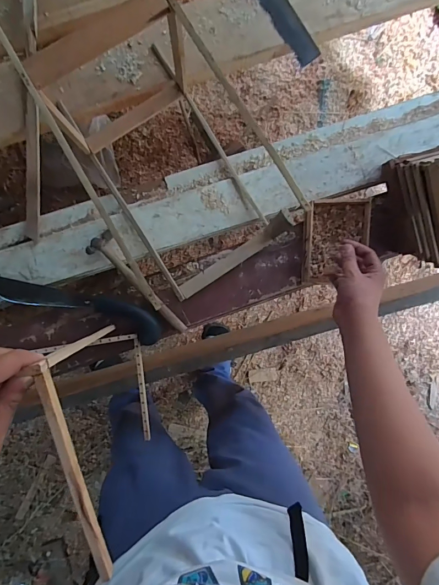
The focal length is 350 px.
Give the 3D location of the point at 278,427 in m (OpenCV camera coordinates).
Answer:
(0.230, 0.529, 1.355)

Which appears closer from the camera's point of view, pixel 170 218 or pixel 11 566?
pixel 170 218

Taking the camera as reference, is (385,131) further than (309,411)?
No

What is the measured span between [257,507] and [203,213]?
51.0cm

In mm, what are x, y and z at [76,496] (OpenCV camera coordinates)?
(-122, 174, 292)

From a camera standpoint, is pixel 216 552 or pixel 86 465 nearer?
pixel 216 552

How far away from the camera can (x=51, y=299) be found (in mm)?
678

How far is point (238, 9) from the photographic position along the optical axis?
0.67 meters

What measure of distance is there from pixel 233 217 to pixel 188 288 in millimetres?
166

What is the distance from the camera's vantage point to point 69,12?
67.2cm

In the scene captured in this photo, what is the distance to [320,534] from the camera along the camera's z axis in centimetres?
46.1

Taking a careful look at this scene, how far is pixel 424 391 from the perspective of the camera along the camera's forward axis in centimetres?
137.8

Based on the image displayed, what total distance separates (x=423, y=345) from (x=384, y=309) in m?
0.73

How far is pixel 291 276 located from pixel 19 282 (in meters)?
0.54

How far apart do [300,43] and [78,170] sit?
0.50 metres

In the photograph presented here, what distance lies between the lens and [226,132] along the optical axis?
3.537ft

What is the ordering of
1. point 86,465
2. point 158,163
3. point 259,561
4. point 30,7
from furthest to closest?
1. point 86,465
2. point 158,163
3. point 30,7
4. point 259,561

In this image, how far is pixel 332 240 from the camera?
0.69m

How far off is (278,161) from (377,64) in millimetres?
1000

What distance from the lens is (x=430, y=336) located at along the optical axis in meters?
1.37

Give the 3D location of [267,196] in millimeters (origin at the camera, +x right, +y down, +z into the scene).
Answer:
(94, -188, 701)

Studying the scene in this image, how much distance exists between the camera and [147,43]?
0.67m

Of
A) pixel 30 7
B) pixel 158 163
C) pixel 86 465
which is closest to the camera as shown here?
pixel 30 7
